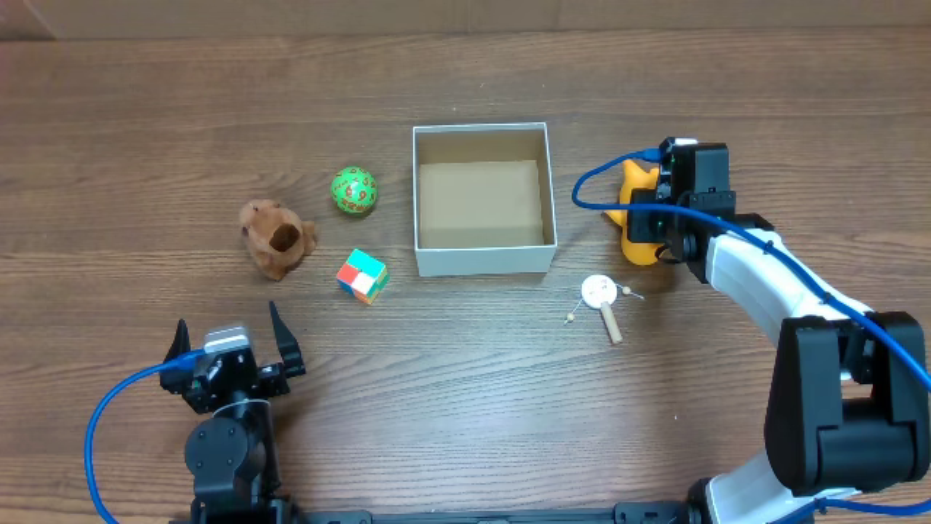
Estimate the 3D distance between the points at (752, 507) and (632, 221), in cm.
36.7
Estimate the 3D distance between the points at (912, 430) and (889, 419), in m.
0.01
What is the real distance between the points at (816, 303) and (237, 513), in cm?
56.0
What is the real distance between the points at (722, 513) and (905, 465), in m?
0.23
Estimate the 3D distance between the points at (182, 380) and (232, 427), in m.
0.12
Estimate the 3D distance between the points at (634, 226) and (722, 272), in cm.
21.9
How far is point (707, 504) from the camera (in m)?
0.68
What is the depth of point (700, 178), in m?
0.70
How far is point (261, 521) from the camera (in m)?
0.63
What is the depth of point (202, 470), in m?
0.58
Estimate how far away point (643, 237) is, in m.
0.84
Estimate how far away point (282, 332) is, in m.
0.73
